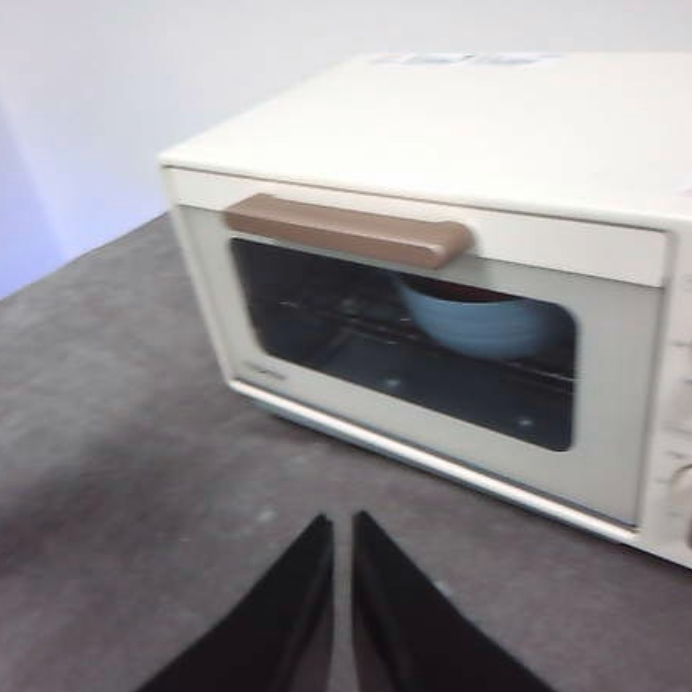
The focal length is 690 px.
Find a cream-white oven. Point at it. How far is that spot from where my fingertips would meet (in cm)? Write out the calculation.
Where the fingertips would meet: pixel (344, 534), depth ≈ 12.3 cm
Cream-white oven: pixel (458, 270), depth ≈ 32.0 cm
Forward = object depth - fingertip depth = 32.0 - 12.3 = 19.7 cm
Right of the fingertips ≈ 5.4 cm
Down from the fingertips ≈ -7.5 cm
Total distance = √(forward² + right² + down²) = √(19.7² + 5.4² + (-7.5)²) = 21.8 cm
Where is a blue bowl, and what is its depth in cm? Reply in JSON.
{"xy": [513, 327], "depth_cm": 33.3}
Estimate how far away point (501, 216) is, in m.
0.287
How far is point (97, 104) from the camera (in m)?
0.907
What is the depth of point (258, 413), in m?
0.530
